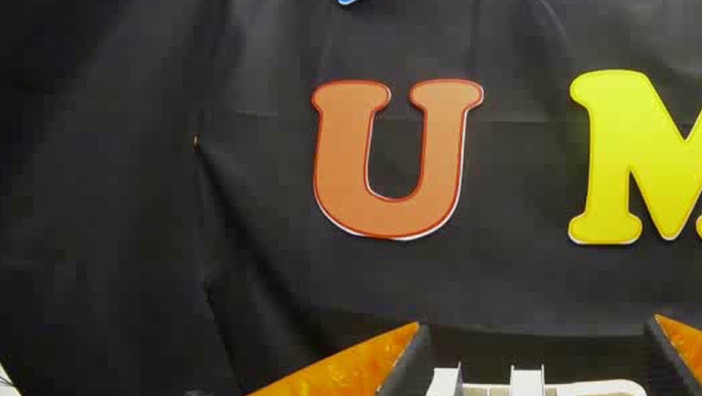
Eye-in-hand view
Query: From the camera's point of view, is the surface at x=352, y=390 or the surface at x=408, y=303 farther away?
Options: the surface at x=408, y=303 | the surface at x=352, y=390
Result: the surface at x=408, y=303
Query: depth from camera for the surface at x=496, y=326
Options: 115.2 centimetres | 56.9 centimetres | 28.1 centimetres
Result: 56.9 centimetres
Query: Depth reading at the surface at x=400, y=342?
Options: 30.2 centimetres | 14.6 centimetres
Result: 14.6 centimetres
